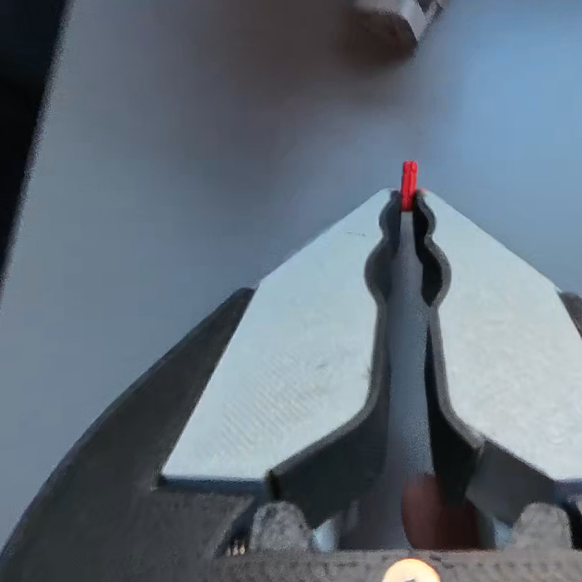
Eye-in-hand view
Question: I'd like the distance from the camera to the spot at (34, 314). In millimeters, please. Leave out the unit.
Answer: 189

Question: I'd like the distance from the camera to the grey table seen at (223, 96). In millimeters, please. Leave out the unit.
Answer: 183

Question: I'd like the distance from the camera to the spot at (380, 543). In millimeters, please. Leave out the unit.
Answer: 146

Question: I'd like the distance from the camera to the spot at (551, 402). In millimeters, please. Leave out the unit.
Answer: 69

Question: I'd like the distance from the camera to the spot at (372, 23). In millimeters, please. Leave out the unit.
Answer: 166

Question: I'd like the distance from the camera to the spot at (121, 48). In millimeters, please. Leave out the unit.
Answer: 198

